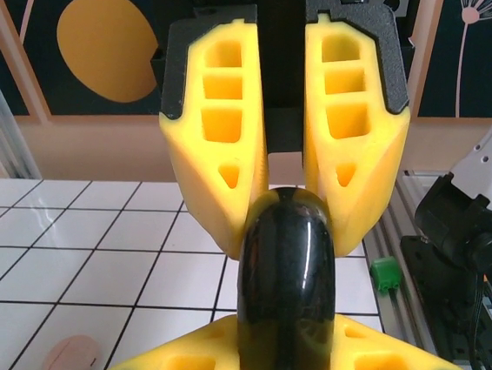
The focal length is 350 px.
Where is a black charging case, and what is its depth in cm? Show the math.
Pixel: (285, 291)
Edge pixels: (237, 292), (335, 292)
Apparent size = 335 − 237 = 98 px
Physical size ≈ 1.9 cm
Distance = focal length × physical size ÷ apparent size = 350 × 1.9 ÷ 98 = 6.8 cm
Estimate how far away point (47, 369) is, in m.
0.35
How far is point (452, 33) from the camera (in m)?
0.55
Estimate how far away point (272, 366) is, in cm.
6.5
